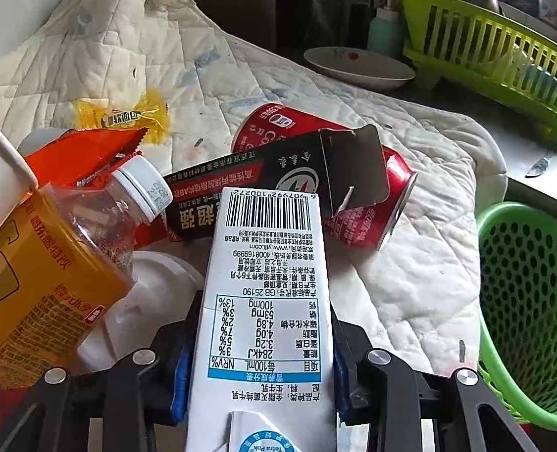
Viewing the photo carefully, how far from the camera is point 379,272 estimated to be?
183 mm

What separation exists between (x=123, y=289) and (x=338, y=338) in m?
0.087

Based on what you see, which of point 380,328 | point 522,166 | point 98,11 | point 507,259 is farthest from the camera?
point 507,259

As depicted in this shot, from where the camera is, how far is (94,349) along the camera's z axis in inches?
4.85

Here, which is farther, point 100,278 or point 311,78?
point 311,78

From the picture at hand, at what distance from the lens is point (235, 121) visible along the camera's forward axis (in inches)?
12.11

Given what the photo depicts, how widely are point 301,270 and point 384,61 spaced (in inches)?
20.50

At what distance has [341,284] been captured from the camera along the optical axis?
0.177m

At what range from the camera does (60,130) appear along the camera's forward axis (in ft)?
0.600

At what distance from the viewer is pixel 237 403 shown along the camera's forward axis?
0.072m

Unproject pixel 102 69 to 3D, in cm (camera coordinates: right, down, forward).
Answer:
(-19.6, -17.6, 26.8)

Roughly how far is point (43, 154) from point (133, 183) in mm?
69

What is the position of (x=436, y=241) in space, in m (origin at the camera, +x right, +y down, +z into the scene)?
(0.116, 0.011, 0.202)

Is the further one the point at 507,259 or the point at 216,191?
the point at 507,259

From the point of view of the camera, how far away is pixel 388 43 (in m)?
0.488

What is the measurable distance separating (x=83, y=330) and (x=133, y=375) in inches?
2.24

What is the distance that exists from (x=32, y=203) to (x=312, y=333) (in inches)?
4.52

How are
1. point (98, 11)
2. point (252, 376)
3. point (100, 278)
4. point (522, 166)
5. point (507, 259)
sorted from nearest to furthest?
point (252, 376)
point (100, 278)
point (98, 11)
point (522, 166)
point (507, 259)

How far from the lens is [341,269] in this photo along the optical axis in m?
0.184

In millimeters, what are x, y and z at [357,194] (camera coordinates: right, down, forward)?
(38, -15, 144)

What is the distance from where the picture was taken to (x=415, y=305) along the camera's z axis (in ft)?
0.545

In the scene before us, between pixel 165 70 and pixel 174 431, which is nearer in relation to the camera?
pixel 174 431

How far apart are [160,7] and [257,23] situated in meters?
0.276
